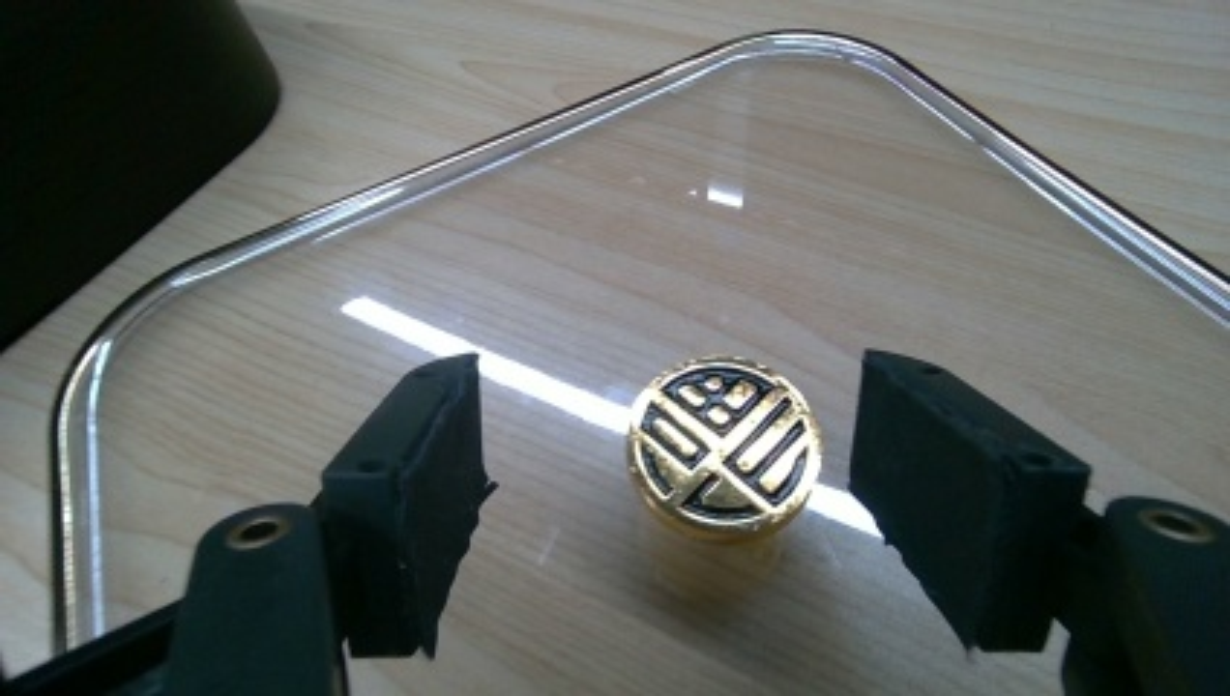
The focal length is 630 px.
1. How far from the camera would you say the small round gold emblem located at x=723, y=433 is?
10.9 cm.
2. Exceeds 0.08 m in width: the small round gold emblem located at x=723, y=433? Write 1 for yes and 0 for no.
0
